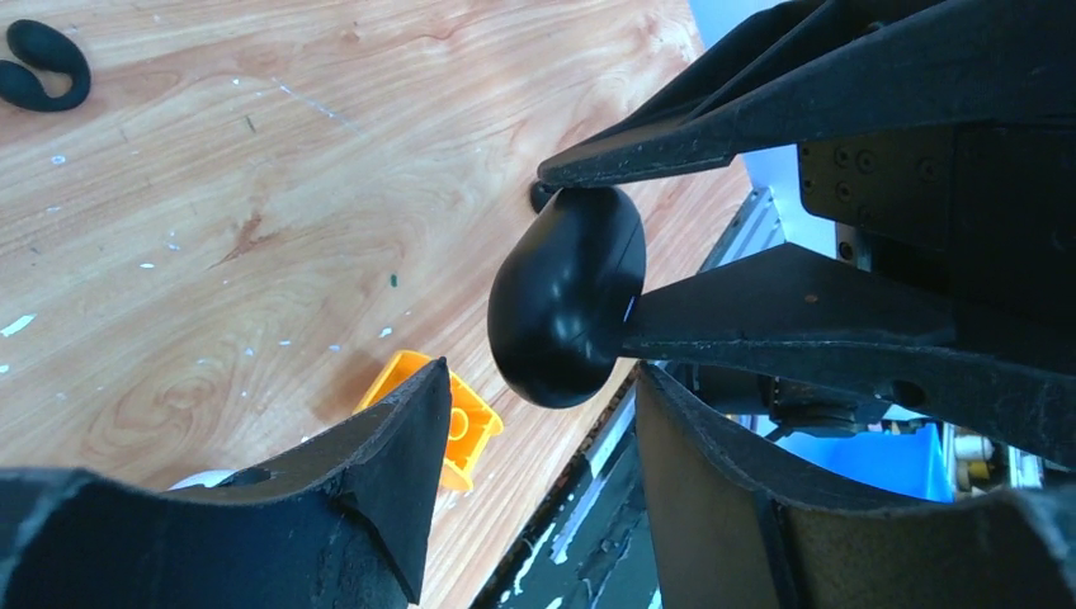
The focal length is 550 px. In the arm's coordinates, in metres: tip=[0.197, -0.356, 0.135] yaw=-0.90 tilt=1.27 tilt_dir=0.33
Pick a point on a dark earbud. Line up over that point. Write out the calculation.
Dark earbud: pixel (42, 47)
Where the gripper would land: (328, 394)
Error right in the image ≈ -0.109 m
Error up in the image ≈ 0.098 m
Image right, in the arm's axes = (cos(yaw), sin(yaw)) = (cos(-0.90), sin(-0.90)) = (0.622, -0.783)
Image up, in the arm's axes = (-sin(yaw), cos(yaw)) = (0.783, 0.622)
Move = error right × image right + error up × image up = -0.109 × (0.622, -0.783) + 0.098 × (0.783, 0.622) = (0.009, 0.146) m
New position = tip + move = (0.197, -0.356) + (0.009, 0.146) = (0.206, -0.210) m
Distance to move = √(0.009² + 0.146²) = 0.146 m
Lined up before moving (within 0.02 m)? 0.146 ≥ 0.02, so no
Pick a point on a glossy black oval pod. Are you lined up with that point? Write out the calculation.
Glossy black oval pod: pixel (566, 291)
Where the gripper would land: (328, 394)
Error right in the image ≈ -0.027 m (measured parallel to the ground, though from here the point appears right of the landing spot)
Error up in the image ≈ 0.013 m
Image right, in the arm's axes = (cos(yaw), sin(yaw)) = (cos(-0.90), sin(-0.90)) = (0.622, -0.783)
Image up, in the arm's axes = (-sin(yaw), cos(yaw)) = (0.783, 0.622)
Move = error right × image right + error up × image up = -0.027 × (0.622, -0.783) + 0.013 × (0.783, 0.622) = (-0.007, 0.029) m
New position = tip + move = (0.197, -0.356) + (-0.007, 0.029) = (0.190, -0.327) m
Distance to move = √((-0.007)² + 0.029²) = 0.030 m
Lined up (within 0.02 m)? 0.030 ≥ 0.02, so no
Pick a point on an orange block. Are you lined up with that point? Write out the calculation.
Orange block: pixel (476, 424)
Where the gripper would land: (328, 394)
Error right in the image ≈ 0.049 m
Error up in the image ≈ -0.011 m
Image right, in the arm's axes = (cos(yaw), sin(yaw)) = (cos(-0.90), sin(-0.90)) = (0.622, -0.783)
Image up, in the arm's axes = (-sin(yaw), cos(yaw)) = (0.783, 0.622)
Move = error right × image right + error up × image up = 0.049 × (0.622, -0.783) + (-0.011) × (0.783, 0.622) = (0.022, -0.045) m
New position = tip + move = (0.197, -0.356) + (0.022, -0.045) = (0.219, -0.401) m
Distance to move = √(0.022² + (-0.045)²) = 0.050 m
Lined up (within 0.02 m)? 0.050 ≥ 0.02, so no
